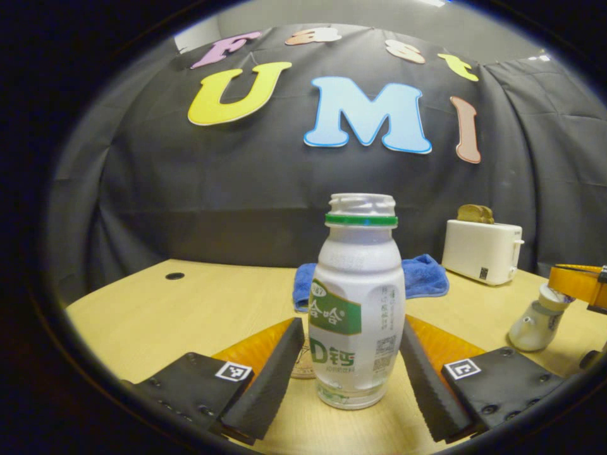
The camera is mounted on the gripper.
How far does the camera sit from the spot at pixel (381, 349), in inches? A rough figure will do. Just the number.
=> 4
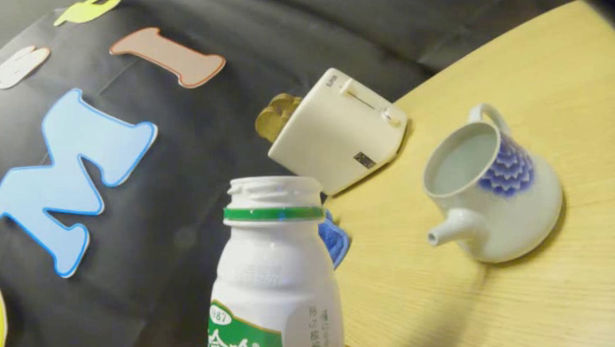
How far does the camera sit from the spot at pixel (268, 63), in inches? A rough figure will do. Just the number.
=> 25
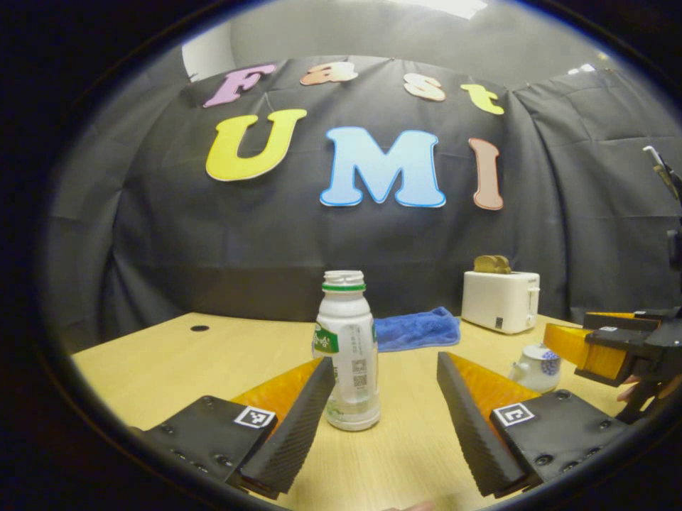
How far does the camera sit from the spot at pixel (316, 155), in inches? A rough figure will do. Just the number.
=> 26
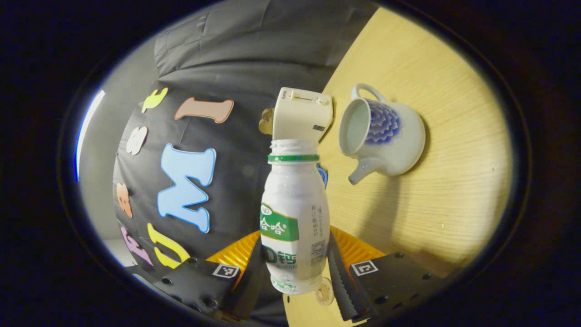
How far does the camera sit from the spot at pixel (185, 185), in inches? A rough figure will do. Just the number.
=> 19
